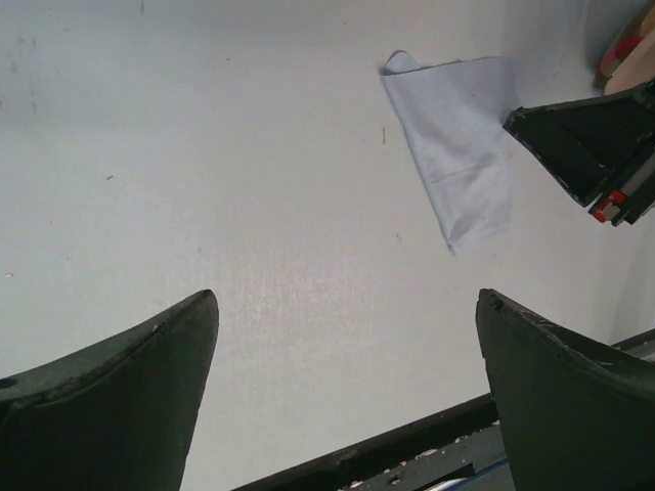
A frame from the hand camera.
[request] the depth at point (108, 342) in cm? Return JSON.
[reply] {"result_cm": 10.2}
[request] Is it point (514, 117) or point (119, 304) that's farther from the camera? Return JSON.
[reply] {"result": "point (514, 117)"}
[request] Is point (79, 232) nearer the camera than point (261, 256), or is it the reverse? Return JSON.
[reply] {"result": "point (79, 232)"}
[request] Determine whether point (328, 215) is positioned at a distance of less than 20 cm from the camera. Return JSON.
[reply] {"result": false}
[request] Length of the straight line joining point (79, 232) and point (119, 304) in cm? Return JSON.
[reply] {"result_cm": 4.2}
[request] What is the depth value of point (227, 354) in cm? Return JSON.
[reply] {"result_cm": 26.8}
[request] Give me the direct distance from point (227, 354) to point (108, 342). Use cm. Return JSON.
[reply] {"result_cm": 17.2}
